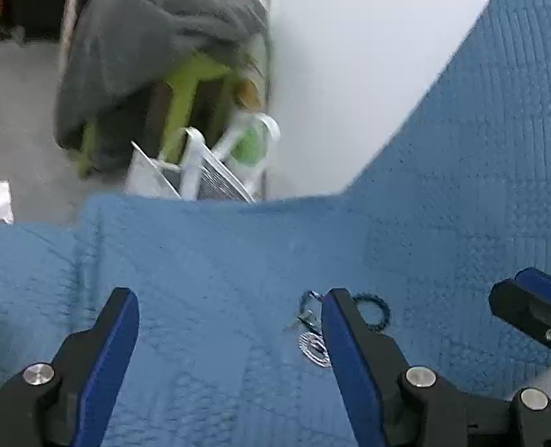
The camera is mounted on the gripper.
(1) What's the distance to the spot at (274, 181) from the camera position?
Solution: 0.951m or so.
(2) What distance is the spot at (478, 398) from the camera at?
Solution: About 0.078m.
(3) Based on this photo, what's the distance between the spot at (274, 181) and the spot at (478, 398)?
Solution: About 0.885m, straight-line.
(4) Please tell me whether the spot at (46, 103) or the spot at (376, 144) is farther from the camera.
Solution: The spot at (46, 103) lies farther out.
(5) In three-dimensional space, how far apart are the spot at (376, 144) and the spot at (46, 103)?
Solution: It's about 1.011m.
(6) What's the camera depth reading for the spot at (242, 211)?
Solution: That's 0.506m.
